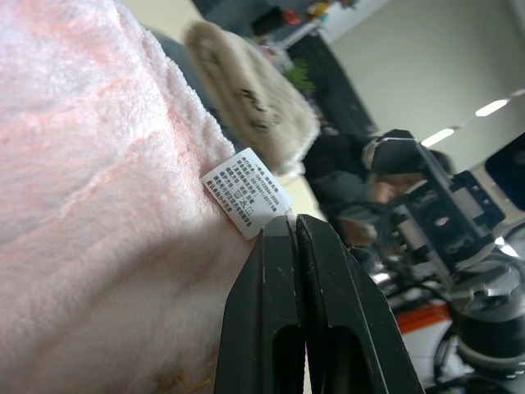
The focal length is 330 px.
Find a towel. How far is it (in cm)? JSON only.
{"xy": [263, 110], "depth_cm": 31.1}
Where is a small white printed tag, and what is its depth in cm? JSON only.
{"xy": [247, 190], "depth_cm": 10.8}
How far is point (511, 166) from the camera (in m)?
0.18
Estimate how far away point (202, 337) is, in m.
0.08
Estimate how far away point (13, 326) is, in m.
0.06
